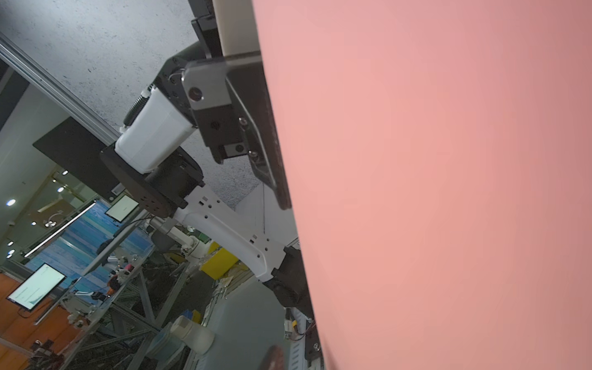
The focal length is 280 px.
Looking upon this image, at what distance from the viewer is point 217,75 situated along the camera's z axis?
166 millimetres

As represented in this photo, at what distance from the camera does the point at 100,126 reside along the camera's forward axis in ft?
2.523

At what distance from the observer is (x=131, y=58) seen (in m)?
0.687

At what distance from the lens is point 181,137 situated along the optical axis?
38.8 centimetres

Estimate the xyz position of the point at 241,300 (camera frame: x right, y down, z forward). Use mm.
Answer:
(-159, 327, 860)

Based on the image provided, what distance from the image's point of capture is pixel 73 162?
87.3 cm

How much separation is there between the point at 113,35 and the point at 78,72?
13.0 cm

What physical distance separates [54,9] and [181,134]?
538 millimetres

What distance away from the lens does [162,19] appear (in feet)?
2.106

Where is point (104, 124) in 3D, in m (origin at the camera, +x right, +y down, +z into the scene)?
(-0.481, -0.142, 0.776)

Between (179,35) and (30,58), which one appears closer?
(179,35)

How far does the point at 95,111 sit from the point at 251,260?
1.862 ft

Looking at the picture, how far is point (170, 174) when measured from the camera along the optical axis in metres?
0.460

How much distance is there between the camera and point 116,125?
77.1 cm

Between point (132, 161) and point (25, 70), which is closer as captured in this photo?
point (132, 161)

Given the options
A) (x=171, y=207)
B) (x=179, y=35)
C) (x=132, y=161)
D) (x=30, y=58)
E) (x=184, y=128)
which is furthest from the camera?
(x=30, y=58)

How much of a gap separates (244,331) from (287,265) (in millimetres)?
328

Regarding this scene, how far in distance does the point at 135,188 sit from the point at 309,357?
1.277 ft

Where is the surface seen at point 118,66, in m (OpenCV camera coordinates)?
(-0.404, -0.255, 0.699)

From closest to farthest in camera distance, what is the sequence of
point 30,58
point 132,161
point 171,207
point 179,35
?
point 132,161, point 171,207, point 179,35, point 30,58

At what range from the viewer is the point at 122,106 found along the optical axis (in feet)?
2.448

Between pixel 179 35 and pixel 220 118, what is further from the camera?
pixel 179 35

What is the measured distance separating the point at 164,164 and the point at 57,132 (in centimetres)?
59.4
